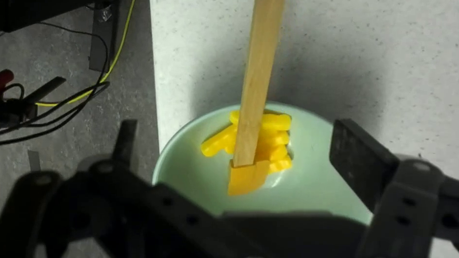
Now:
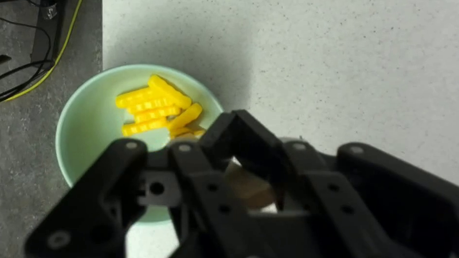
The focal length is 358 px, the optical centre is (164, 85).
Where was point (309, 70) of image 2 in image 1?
[410, 104]
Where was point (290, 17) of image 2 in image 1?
[384, 41]
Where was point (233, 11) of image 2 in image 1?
[309, 38]
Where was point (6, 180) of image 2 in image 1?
hidden
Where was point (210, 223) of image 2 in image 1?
on the gripper
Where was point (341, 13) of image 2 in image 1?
[456, 32]
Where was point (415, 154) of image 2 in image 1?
out of view
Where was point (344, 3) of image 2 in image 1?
out of view
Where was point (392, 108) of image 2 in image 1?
out of view
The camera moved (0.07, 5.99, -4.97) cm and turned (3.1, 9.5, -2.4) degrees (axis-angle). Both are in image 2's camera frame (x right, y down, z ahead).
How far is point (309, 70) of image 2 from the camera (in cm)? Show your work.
Same point in image 1: (410, 104)
Lens distortion: small
Without the rotation = (410, 104) rotated by (-3.1, -9.5, 2.4) degrees = (331, 129)
Parallax in y = 129 − 70 = 59 px
Pixels from centre = 129 − 85 = 44 px
Depth = (focal length × move down − pixels from centre × move ahead) ÷ parallax = (358 × 5.99 − 44 × (-4.97)) ÷ 59 = (2144.42 − (-218.68)) ÷ 59 = 2363.1 ÷ 59 = 40.1 cm
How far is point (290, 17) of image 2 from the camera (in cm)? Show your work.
Same point in image 1: (384, 41)
Lens distortion: small
Without the rotation = (384, 41) rotated by (-3.1, -9.5, 2.4) degrees = (310, 71)
Parallax in y = 71 − 17 = 54 px
Pixels from centre = 71 − 85 = -14 px
Depth = (focal length × move down − pixels from centre × move ahead) ÷ parallax = (358 × 5.99 − (-14) × (-4.97)) ÷ 54 = (2144.42 − 69.58) ÷ 54 = 2074.84 ÷ 54 = 38.4 cm
